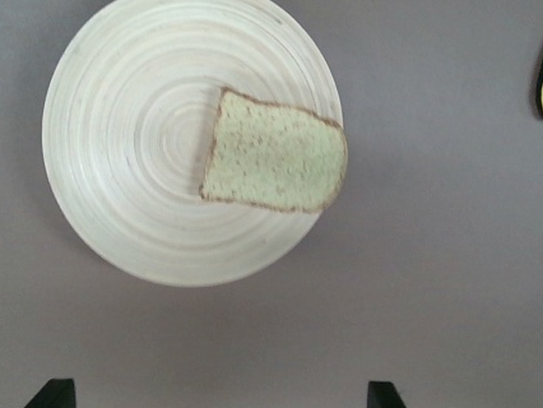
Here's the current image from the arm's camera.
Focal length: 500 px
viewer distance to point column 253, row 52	0.50 m
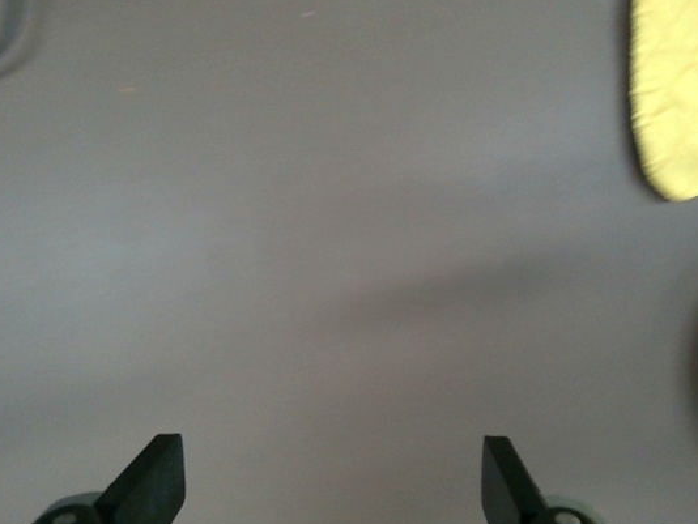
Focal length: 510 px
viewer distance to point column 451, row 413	0.45 m
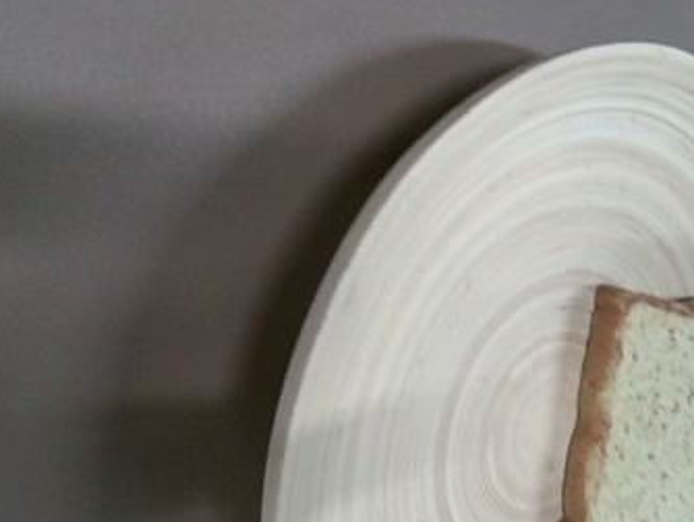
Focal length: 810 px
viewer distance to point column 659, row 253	0.34 m
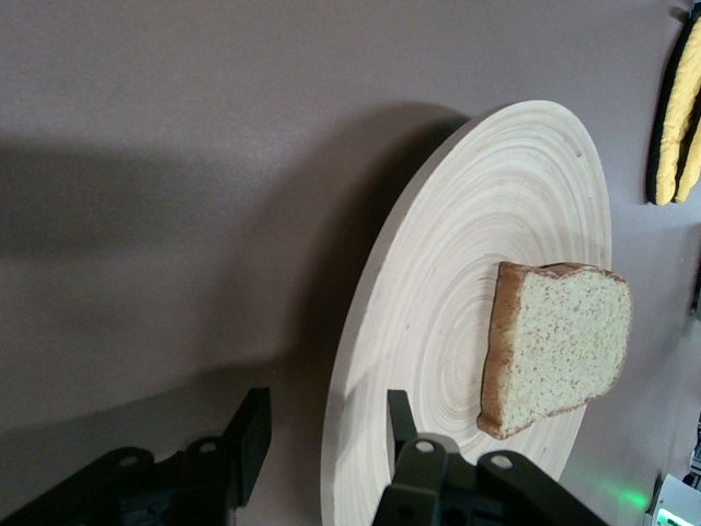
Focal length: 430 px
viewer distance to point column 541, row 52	0.31 m
